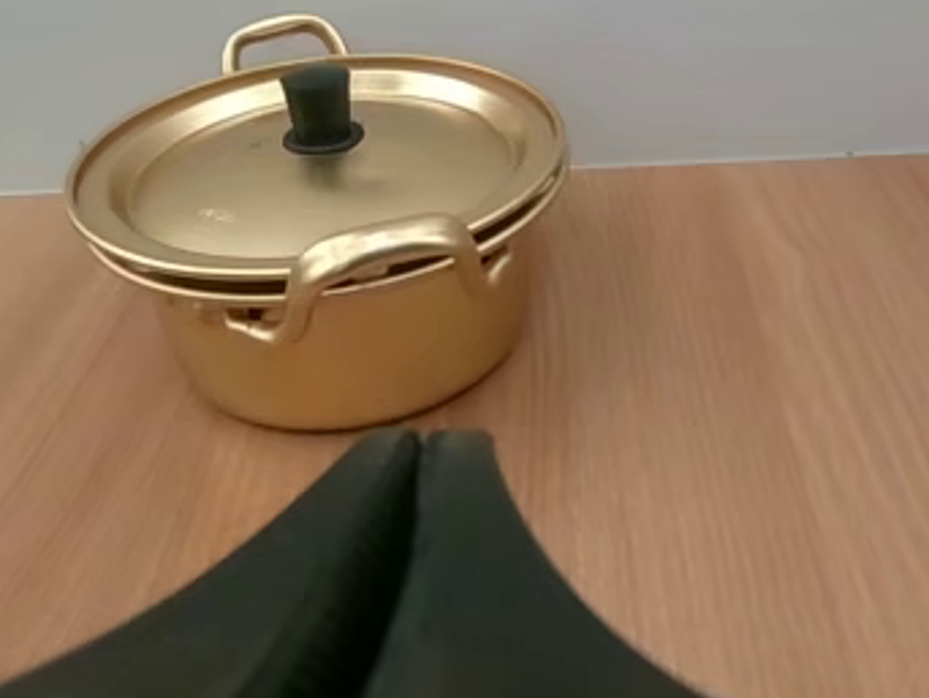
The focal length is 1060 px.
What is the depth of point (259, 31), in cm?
44.3
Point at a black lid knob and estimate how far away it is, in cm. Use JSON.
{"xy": [319, 88], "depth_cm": 35.3}
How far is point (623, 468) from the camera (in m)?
0.328
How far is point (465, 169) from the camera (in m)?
0.352
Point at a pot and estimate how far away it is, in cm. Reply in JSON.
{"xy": [324, 221], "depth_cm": 31.8}
